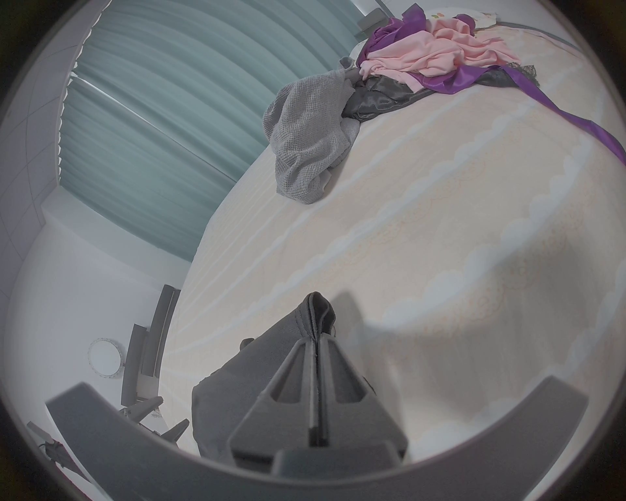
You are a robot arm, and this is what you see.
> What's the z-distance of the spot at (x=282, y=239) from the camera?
23.5 cm
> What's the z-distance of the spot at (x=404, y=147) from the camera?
15.0 cm
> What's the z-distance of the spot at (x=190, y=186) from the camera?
137.0 cm
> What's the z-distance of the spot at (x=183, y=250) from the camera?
201.6 cm
